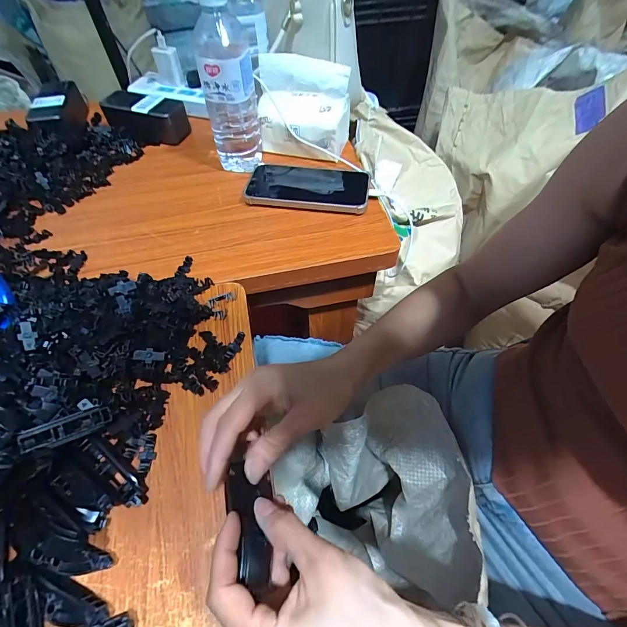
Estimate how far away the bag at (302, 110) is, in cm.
51.1
